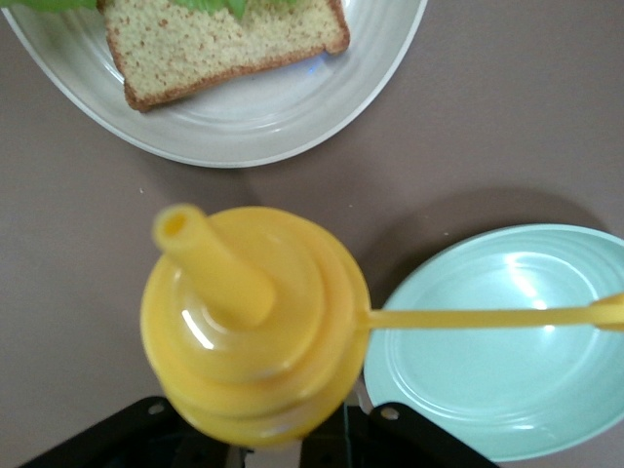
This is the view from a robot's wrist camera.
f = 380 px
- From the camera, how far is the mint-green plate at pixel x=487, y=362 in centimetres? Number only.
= 27.8
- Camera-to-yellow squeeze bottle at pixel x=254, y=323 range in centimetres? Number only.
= 9.1
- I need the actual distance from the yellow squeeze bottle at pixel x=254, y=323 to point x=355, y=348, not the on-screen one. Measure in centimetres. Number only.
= 2.9
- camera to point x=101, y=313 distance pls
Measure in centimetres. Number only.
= 27.4
